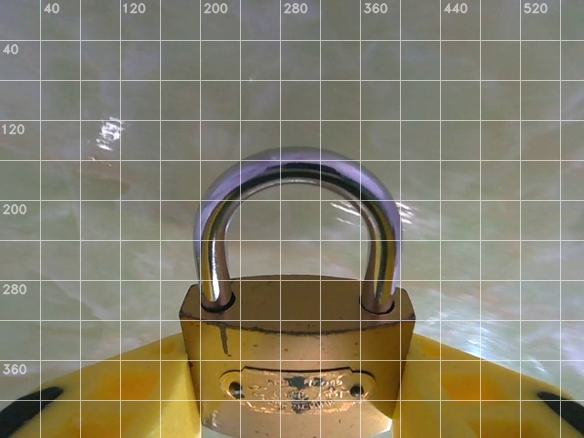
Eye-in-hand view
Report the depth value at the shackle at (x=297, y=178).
~61 mm
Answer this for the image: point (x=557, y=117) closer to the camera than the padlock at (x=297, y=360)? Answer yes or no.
No
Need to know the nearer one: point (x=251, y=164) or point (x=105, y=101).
Point (x=251, y=164)
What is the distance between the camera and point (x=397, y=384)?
~78 mm
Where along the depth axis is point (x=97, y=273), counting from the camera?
~120 mm
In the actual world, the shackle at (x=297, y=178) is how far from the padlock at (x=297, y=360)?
~35 mm
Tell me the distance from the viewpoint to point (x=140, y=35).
~79 mm
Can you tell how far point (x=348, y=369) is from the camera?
~72 mm
